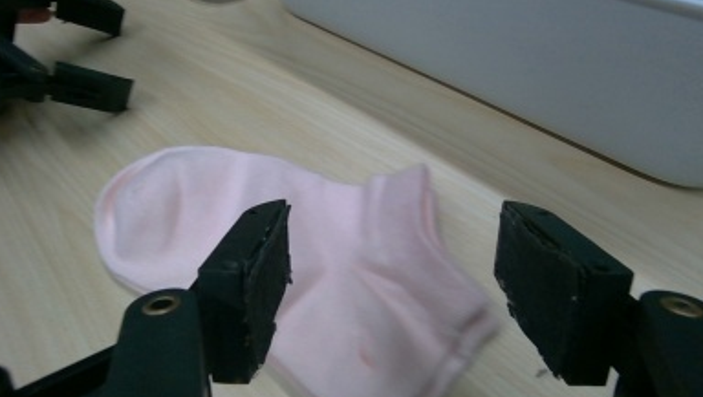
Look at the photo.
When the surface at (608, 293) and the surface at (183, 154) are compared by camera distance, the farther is the surface at (183, 154).
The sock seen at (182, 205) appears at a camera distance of 20.6cm.
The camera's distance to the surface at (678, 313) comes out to 6.2cm.
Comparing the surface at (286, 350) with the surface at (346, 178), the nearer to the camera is the surface at (286, 350).
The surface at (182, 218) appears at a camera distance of 20.1cm.
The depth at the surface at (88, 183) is 22.5cm.
